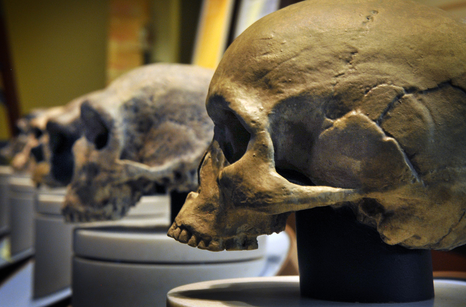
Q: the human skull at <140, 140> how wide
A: 130 millimeters
